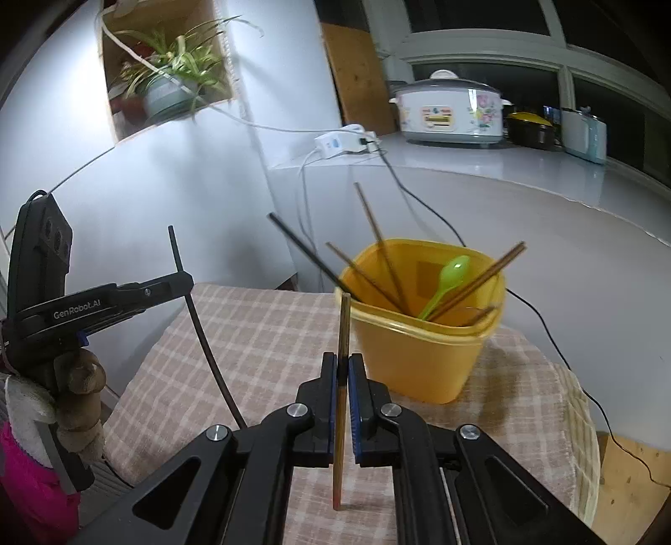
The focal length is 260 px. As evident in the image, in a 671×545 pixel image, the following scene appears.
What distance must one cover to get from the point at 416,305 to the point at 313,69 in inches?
27.51

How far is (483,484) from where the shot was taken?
0.044 metres

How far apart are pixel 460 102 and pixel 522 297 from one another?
0.395m

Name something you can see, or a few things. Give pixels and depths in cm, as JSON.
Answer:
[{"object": "green spoon", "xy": [449, 281], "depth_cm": 23.9}, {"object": "brown chopstick", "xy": [344, 327], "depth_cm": 12.7}, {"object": "checked cloth", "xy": [260, 336], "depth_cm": 39.1}]

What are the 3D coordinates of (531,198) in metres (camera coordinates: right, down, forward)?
(0.245, -0.117, 0.242)

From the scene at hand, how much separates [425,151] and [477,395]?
442mm

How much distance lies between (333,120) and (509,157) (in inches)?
20.18

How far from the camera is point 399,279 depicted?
0.929 ft

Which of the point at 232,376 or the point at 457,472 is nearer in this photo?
the point at 457,472

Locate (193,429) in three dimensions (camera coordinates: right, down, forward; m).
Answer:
(-0.192, 0.185, 0.269)

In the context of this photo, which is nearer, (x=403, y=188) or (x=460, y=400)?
(x=460, y=400)

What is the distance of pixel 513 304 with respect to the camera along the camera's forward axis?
34.5cm

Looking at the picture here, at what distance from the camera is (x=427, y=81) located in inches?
15.84

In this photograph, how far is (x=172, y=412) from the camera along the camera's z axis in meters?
0.291

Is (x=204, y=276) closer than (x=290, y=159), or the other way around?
(x=204, y=276)

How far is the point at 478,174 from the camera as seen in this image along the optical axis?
0.286 metres

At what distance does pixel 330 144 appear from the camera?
48.3cm

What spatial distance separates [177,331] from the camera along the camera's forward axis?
17.02 inches
